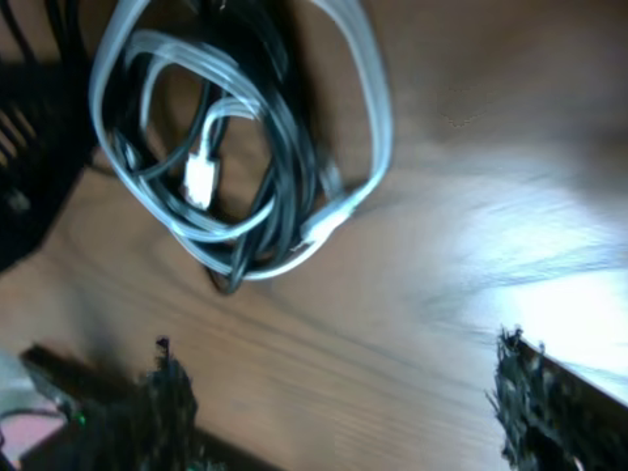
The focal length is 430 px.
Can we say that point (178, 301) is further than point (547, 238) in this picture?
Yes

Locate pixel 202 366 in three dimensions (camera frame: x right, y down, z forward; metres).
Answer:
(-0.077, 0.091, 0.297)

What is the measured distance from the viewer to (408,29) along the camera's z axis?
12.4 cm

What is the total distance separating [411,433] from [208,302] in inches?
5.28

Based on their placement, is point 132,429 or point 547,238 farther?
point 547,238

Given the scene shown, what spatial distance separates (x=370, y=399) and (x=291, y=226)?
97 millimetres

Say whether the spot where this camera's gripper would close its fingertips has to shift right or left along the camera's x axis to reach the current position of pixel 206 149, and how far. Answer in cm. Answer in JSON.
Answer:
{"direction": "left", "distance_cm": 5.1}

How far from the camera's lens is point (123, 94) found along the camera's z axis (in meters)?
0.178

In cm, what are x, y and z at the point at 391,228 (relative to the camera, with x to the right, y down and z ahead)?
(2.9, -0.3, 15.8)

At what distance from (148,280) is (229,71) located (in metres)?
0.183

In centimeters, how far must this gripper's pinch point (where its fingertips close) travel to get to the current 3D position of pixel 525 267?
7.9

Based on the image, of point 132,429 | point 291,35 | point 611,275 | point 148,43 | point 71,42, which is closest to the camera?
point 132,429

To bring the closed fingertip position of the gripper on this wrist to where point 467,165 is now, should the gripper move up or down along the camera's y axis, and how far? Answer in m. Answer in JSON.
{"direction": "up", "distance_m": 0.056}

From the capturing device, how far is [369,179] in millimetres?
154

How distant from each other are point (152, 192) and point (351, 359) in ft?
0.408

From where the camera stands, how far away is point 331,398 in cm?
22.3

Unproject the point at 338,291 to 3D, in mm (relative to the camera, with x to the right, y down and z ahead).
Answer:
(11, 25, 188)

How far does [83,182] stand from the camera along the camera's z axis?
0.939 feet

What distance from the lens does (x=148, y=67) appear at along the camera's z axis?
7.09 inches

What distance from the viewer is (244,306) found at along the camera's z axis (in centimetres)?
23.6

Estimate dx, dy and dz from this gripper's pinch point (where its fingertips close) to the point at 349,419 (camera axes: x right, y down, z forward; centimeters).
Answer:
(1.5, 6.2, 12.7)

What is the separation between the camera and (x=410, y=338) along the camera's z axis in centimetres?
17.4

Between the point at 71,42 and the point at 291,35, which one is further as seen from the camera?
the point at 71,42

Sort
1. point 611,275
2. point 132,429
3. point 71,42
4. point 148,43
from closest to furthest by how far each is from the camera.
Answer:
1. point 132,429
2. point 611,275
3. point 148,43
4. point 71,42

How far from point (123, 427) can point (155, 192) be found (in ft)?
0.500

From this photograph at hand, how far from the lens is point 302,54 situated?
149 mm

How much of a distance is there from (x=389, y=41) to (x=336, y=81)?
0.92 inches
